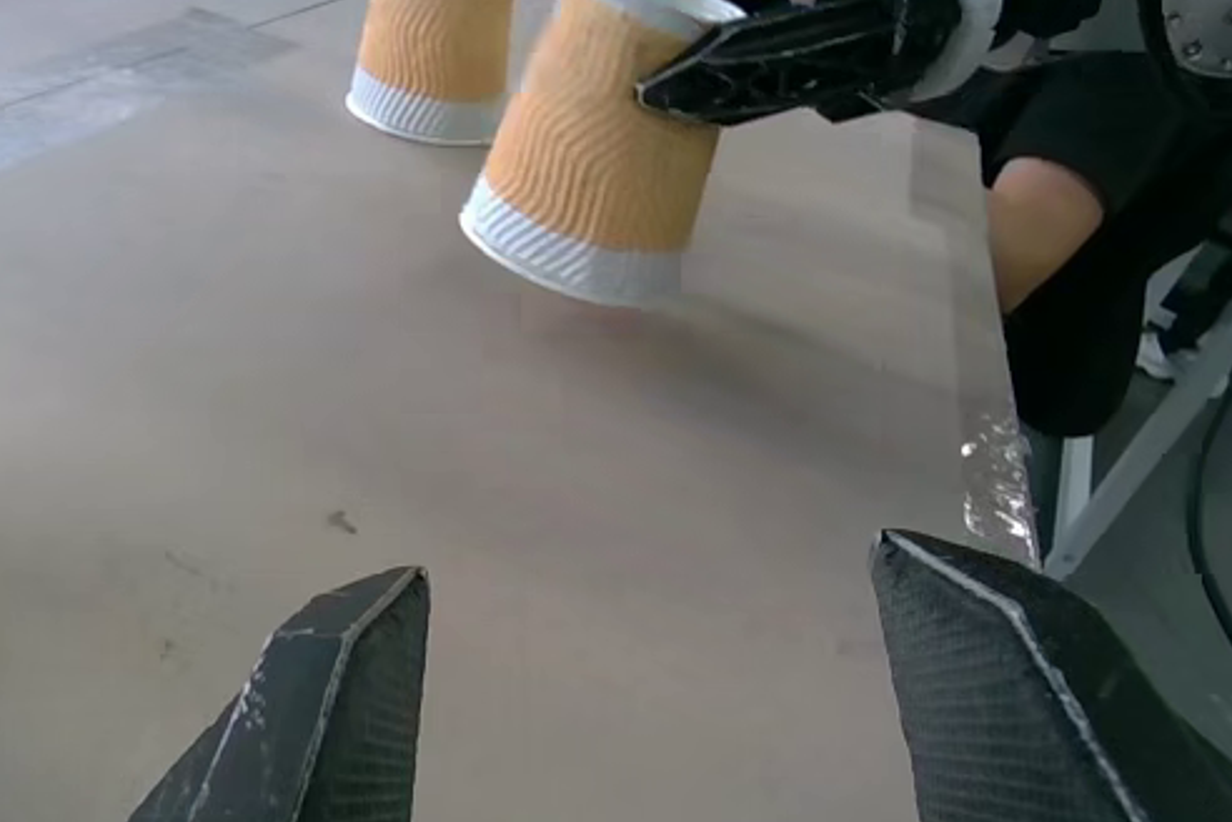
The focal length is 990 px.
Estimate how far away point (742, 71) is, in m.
0.262
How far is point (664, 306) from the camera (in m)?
0.354
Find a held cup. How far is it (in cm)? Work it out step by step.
Location: (597, 146)
Edges: (514, 94), (709, 172)
Apparent size = sqrt((709 - 514)^2 + (172 - 94)^2) = 210 px
True size ≈ 6.3 cm
Distance = focal length * true size / apparent size = 990 * 6.3 / 210 = 29.7 cm
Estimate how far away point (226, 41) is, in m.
0.460
